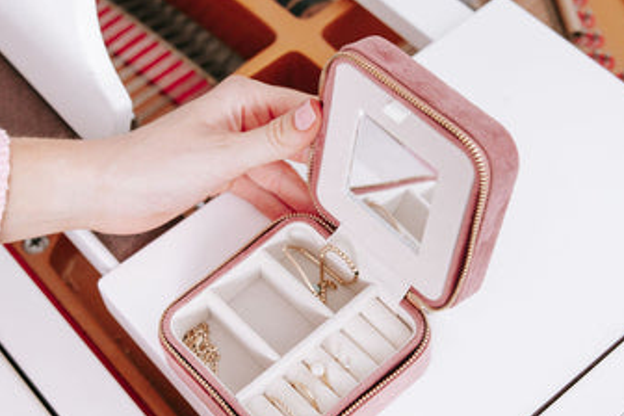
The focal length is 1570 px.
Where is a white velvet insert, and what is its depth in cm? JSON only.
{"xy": [292, 333], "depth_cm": 56.7}
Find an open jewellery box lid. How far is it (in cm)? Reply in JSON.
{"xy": [409, 173], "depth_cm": 51.7}
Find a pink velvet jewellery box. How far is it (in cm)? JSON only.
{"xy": [350, 260], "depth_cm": 55.9}
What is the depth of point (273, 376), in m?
0.539
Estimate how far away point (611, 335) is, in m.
0.553
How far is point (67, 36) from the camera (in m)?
0.576
